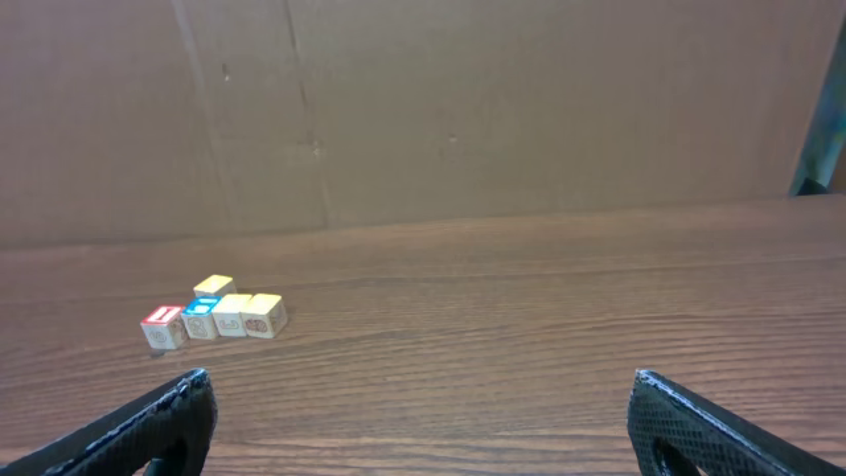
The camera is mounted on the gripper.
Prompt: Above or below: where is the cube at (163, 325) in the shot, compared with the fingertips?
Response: above

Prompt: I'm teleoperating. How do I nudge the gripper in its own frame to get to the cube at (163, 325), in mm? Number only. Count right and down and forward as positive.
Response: -245, 175, 259

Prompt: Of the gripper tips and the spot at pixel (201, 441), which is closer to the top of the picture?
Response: the gripper tips

